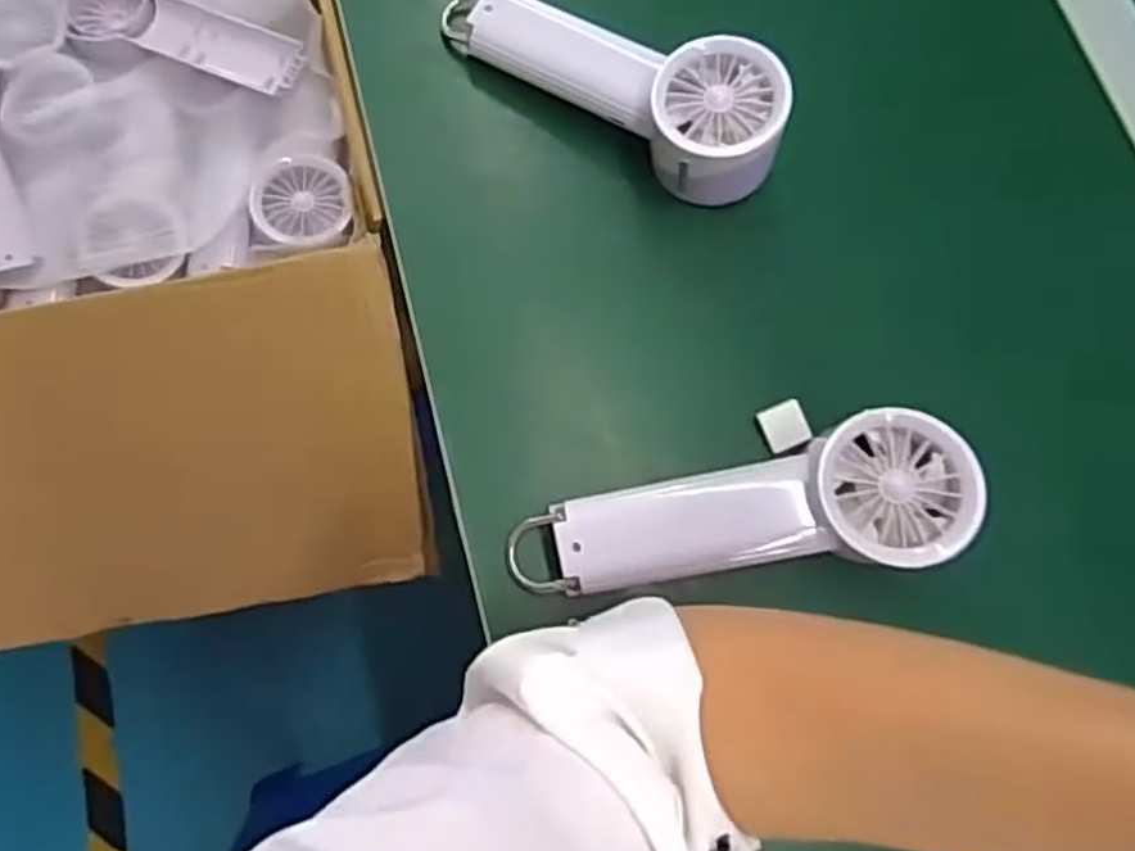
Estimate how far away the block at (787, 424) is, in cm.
41.4
